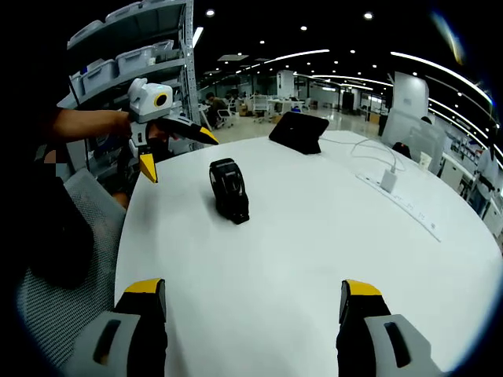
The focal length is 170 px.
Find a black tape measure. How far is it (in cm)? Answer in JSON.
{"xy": [225, 177], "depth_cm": 25.6}
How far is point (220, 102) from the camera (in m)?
3.729
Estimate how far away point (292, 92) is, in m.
4.904
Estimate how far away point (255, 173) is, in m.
0.412
